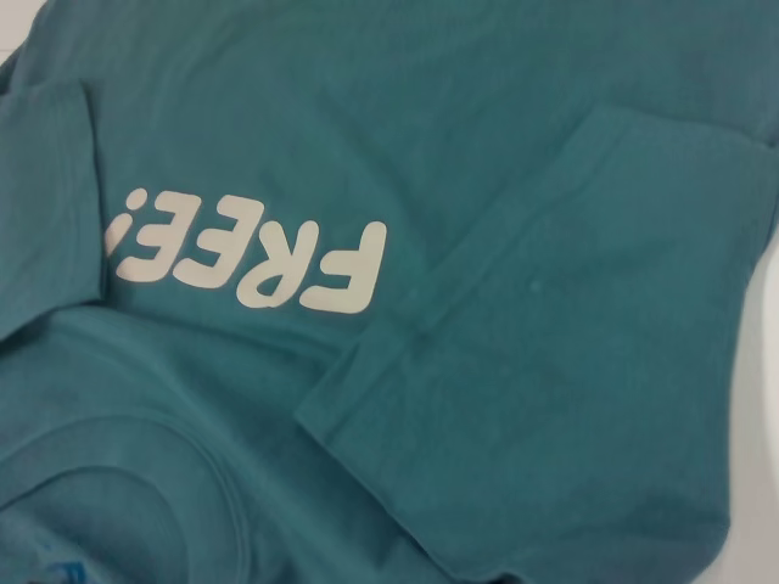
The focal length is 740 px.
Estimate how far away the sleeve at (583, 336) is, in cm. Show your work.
Physical size: about 14.1 cm
Edges: (475, 225), (727, 483)
Apparent size = sqrt((727 - 475)^2 + (483 - 225)^2) = 361 px
Distance from the camera = focal length * physical size / apparent size = 740 * 14.1 / 361 = 28.9 cm
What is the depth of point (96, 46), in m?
0.499
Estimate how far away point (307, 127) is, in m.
0.390
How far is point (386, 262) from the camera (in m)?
0.331
